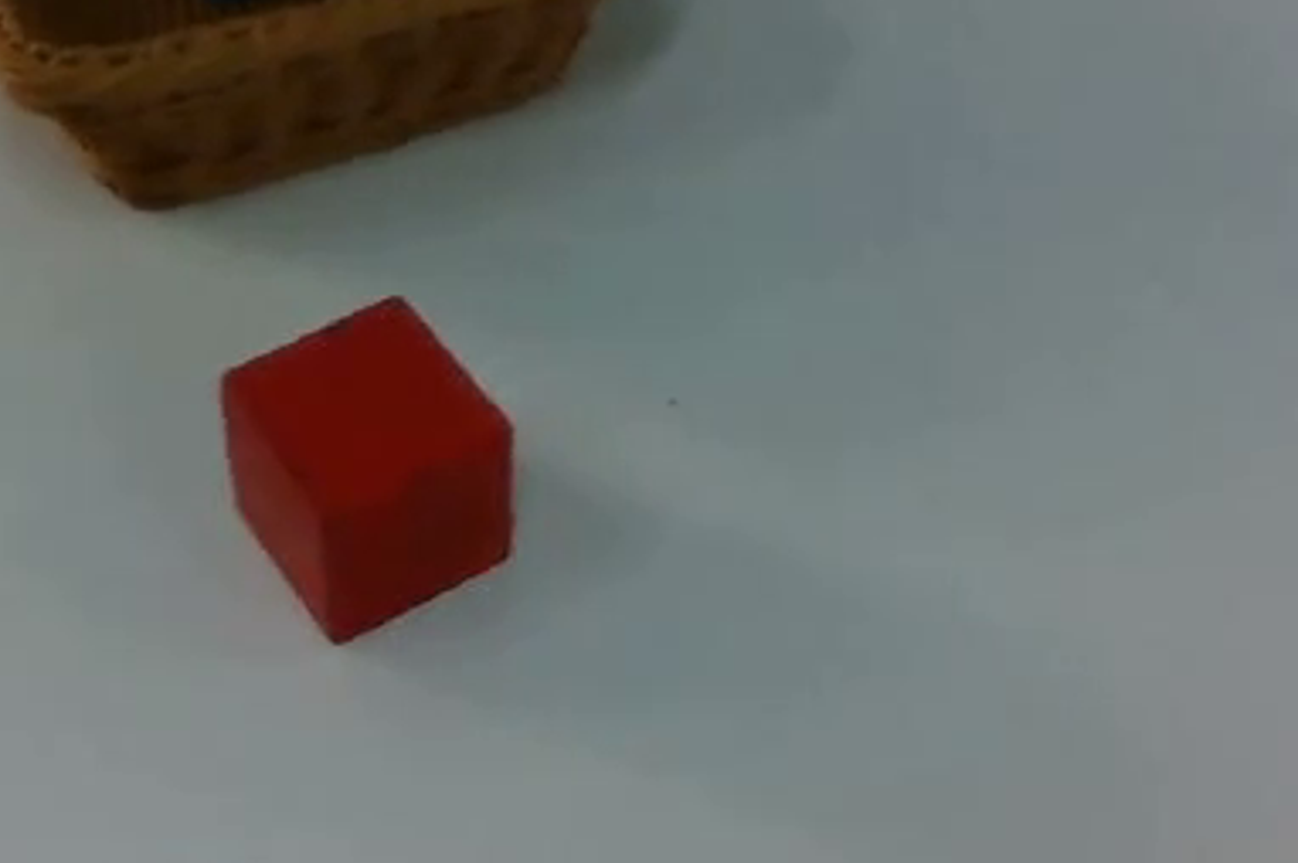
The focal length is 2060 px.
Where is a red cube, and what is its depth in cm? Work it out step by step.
Location: (365, 446)
Endpoints: (309, 335), (438, 593)
Size in the image = sqrt((438 - 309)^2 + (593 - 335)^2) = 288 px
Actual size ≈ 6.7 cm
Distance = focal length * actual size / size in the image = 2060 * 6.7 / 288 = 47.9 cm
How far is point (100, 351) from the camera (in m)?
0.541
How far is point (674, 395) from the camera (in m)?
0.519
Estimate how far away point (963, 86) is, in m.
0.588
